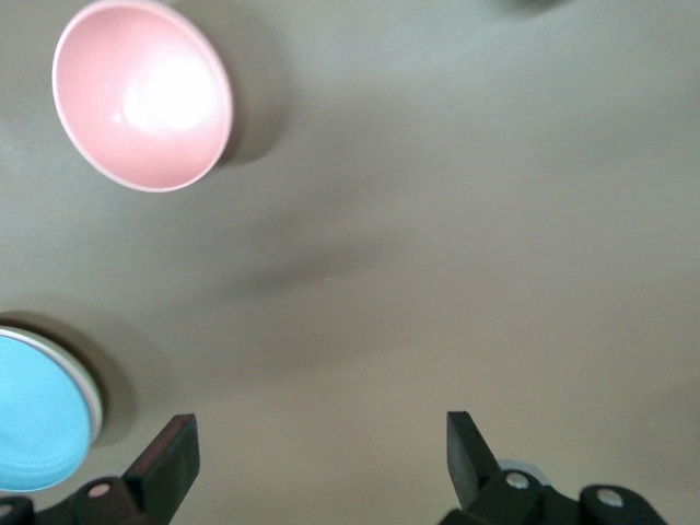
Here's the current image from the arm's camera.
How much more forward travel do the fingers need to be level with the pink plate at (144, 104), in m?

0.223 m.

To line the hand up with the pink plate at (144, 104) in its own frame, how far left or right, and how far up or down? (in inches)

6.6 in left, 6.8 in up.

